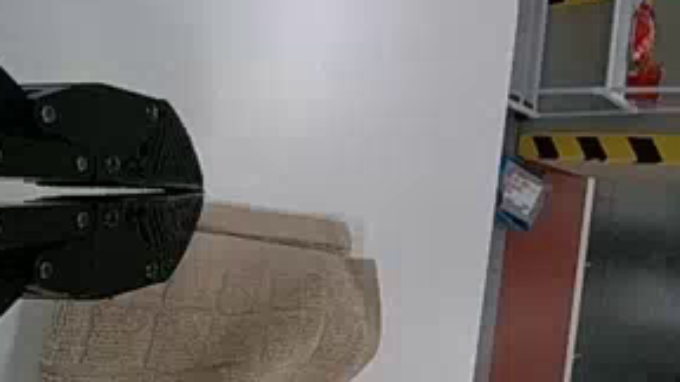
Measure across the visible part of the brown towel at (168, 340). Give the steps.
Real size: about 17.7 cm
Opposite edges: (48, 340), (378, 340)
Apparent size = 378 - 48 = 330 px
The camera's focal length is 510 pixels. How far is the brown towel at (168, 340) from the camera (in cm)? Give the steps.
Depth = focal length * real size / apparent size = 510 * 17.7 / 330 = 27.4 cm
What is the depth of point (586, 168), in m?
2.28
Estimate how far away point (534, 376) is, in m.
2.54
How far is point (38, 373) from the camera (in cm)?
21.0
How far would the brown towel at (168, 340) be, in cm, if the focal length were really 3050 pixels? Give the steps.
Depth = focal length * real size / apparent size = 3050 * 17.7 / 330 = 163.6 cm
